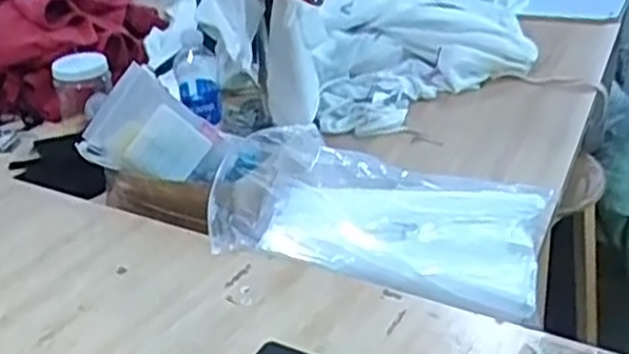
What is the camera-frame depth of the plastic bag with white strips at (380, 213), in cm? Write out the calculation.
Edge pixels: (213, 178), (537, 254)
Physical span across the line of sight ≈ 40.2 cm
Span in the image = √((537 − 213)² + (254 − 178)²) = 333 px
Focal length ≈ 770 px
Distance = focal length × physical span / span in the image = 770 × 40.2 / 333 = 93.0 cm
